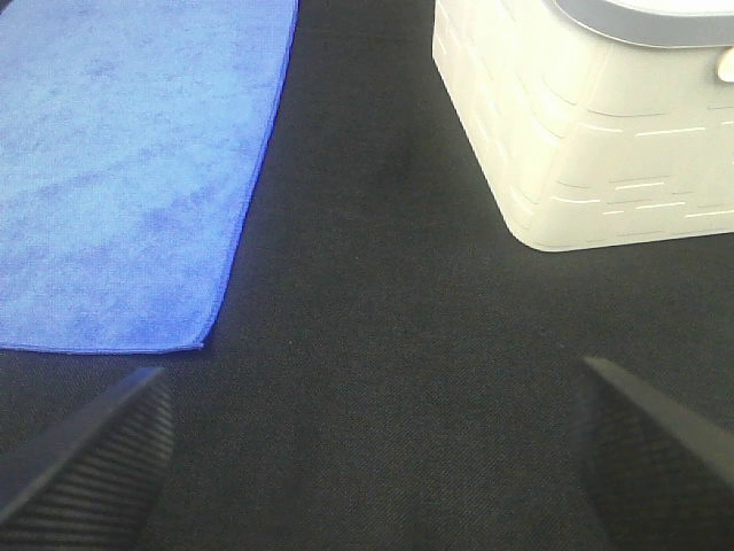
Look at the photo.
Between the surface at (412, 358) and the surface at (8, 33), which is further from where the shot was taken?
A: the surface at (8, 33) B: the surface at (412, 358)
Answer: A
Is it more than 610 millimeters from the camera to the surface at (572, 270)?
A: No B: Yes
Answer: A
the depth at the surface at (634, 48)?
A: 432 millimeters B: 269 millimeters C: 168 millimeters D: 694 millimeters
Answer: B
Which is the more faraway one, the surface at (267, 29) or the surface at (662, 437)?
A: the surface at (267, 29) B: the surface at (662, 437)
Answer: A
